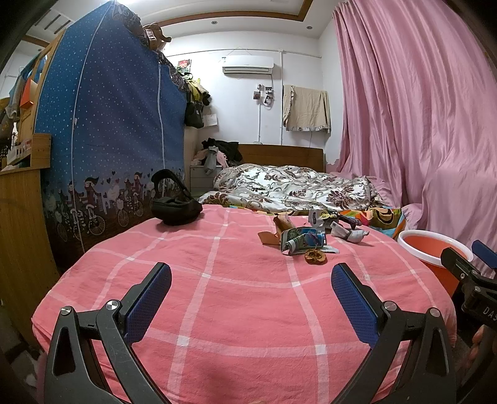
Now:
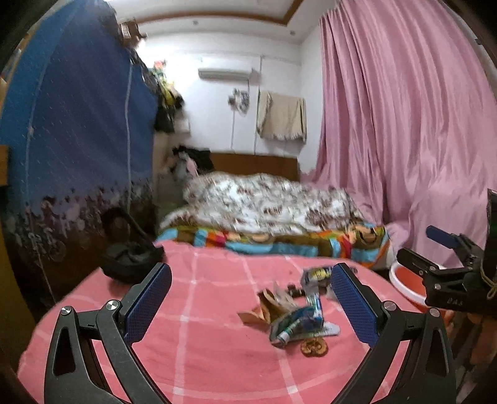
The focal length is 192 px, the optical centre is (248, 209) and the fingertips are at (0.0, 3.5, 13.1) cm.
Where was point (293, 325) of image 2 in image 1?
[299, 237]
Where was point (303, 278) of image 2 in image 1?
[311, 217]
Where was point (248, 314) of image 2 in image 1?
[266, 233]
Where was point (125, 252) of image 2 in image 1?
[172, 200]
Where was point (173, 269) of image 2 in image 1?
[209, 218]
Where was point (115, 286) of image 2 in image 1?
[161, 226]
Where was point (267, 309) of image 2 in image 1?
[279, 229]
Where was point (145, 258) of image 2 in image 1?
[189, 202]
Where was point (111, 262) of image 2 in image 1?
[160, 205]
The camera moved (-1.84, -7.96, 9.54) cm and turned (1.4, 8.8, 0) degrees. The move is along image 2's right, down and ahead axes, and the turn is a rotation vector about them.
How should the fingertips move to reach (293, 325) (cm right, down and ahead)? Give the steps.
Same point in image 1: (299, 237)
Lens distortion: too large to triangulate
Depth by eye ≈ 17.4 cm
Right of the camera ≈ 4.8 cm
Down from the camera ≈ 12.4 cm
Offset = (right, down, depth) − fingertips = (4.8, 12.4, 17.4) − (0.0, 3.5, 13.1) = (4.8, 8.9, 4.3) cm
Between the fingers? no
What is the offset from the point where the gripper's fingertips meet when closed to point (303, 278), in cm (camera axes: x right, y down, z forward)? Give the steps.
Same point in image 1: (311, 217)
Lens distortion: too large to triangulate
Depth by eye ≈ 26.1 cm
Right of the camera ≈ 8.1 cm
Down from the camera ≈ 10.1 cm
Offset = (right, down, depth) − fingertips = (8.1, 10.1, 26.1) − (0.0, 3.5, 13.1) = (8.1, 6.6, 13.0) cm
Between the fingers? no
